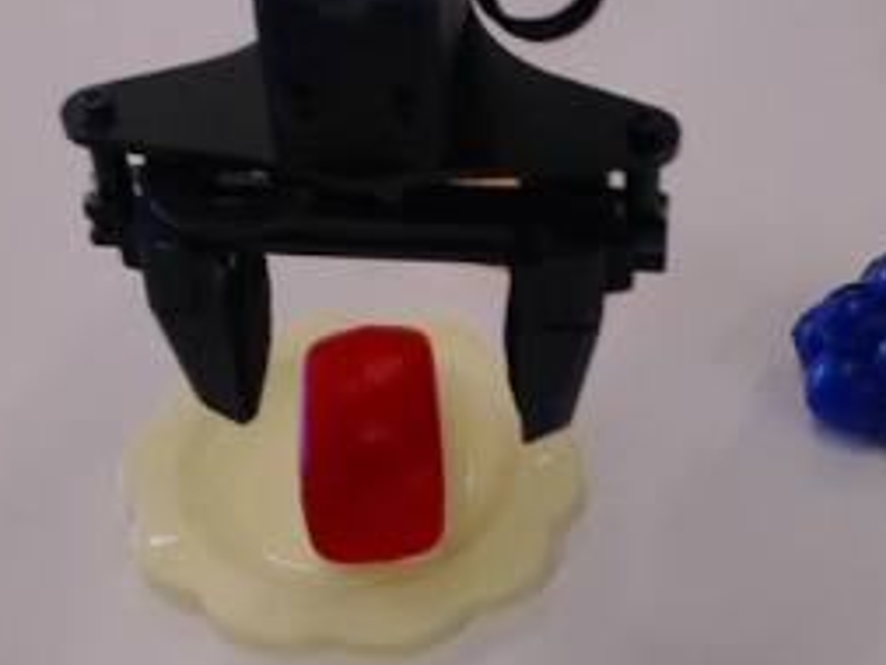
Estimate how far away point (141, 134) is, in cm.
35.3
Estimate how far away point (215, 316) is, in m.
0.374
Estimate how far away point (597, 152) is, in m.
0.348
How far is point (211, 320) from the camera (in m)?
0.374
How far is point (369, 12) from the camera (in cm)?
32.2
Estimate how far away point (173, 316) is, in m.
0.375
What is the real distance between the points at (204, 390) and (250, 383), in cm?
1.0
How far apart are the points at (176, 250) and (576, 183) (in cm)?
6.9
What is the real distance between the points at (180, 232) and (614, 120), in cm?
7.6
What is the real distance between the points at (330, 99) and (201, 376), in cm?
7.1
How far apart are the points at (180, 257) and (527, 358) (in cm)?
6.3
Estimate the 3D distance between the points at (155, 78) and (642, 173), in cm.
8.5
